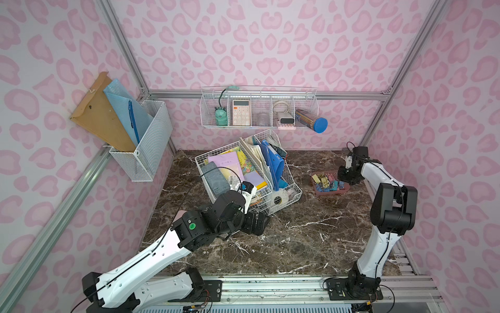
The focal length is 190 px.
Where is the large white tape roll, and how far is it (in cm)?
(284, 195), 94.9 cm
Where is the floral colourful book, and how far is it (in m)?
(246, 166), 0.881 m
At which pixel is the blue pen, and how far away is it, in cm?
(133, 124), 68.9 cm
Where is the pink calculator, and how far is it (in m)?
(241, 108), 0.963 m
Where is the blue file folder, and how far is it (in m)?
(275, 162), 0.895 m
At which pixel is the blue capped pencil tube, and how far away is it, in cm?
(319, 125), 84.7 cm
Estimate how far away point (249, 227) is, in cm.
56.9
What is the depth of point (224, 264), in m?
0.815
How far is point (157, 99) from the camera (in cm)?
98.5
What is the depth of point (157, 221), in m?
0.938
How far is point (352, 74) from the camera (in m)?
0.918
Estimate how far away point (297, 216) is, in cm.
95.0
